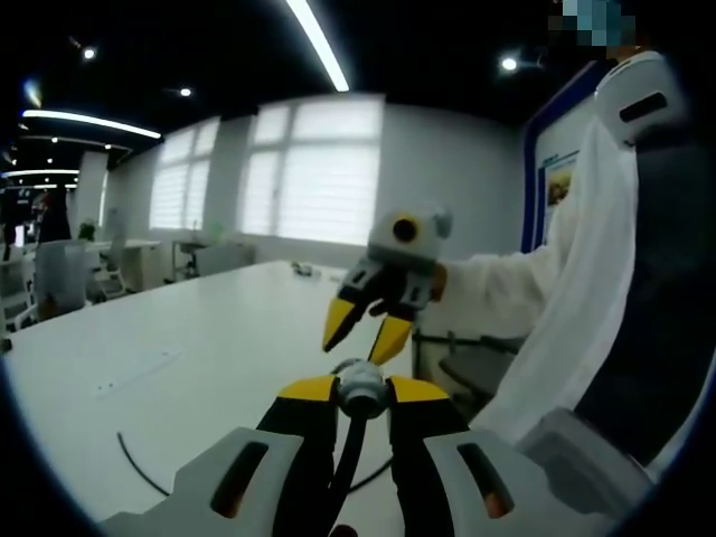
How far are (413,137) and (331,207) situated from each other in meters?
1.167

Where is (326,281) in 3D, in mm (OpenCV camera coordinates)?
(-227, 69, 1530)

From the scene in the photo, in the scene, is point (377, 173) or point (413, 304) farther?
point (377, 173)

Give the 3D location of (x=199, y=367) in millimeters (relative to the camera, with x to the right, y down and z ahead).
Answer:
(-383, 230, 434)

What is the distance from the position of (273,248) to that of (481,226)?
7.582 ft

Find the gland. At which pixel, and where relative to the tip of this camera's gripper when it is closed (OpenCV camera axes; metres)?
[358,384], offset (-0.005, -0.010, -0.022)

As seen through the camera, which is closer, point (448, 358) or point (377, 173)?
point (448, 358)

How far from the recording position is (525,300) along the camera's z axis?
11.54 inches

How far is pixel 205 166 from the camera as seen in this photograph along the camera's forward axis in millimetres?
2630

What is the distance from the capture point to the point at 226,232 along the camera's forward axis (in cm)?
269.8

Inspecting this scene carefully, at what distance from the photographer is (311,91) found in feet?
7.256

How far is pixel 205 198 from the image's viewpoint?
269.6 centimetres

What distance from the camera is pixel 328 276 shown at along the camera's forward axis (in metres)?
1.656

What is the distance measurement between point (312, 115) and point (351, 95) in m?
0.518

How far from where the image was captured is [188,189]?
273.0cm

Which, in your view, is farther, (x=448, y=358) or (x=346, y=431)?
(x=448, y=358)

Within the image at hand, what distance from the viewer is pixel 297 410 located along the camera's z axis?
71 mm

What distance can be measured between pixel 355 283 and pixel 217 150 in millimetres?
3510
